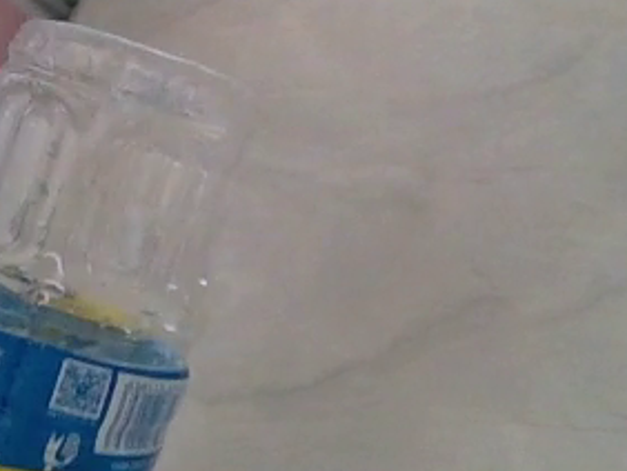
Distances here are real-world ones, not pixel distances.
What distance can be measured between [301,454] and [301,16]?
1.021ft

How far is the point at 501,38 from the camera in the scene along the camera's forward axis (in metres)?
0.492

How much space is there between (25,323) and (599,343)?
0.863ft

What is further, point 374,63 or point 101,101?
point 374,63

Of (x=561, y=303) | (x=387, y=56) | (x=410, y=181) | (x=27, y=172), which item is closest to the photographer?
(x=27, y=172)

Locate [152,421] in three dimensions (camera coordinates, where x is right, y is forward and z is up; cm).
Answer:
(-3.9, 21.1, -4.5)

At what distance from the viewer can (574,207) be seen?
418mm

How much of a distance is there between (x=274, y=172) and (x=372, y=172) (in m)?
0.076

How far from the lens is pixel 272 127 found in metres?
0.571

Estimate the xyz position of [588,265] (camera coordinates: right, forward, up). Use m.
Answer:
(0.121, 0.401, -0.013)

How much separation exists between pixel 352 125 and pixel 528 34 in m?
0.114

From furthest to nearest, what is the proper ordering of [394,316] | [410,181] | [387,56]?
[387,56]
[410,181]
[394,316]

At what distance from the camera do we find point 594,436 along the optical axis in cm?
36.5

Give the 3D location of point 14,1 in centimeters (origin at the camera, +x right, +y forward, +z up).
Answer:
(-30.2, 84.8, 23.7)

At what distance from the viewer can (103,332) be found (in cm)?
20.2

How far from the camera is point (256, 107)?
0.589m

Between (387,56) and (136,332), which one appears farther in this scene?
(387,56)

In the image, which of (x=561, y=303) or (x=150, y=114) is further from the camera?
(x=561, y=303)

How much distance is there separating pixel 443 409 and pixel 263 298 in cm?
13.8

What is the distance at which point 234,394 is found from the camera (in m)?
0.484

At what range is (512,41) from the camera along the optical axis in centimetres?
48.6

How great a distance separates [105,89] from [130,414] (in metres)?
0.076

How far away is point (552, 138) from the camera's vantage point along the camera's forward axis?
1.450 feet
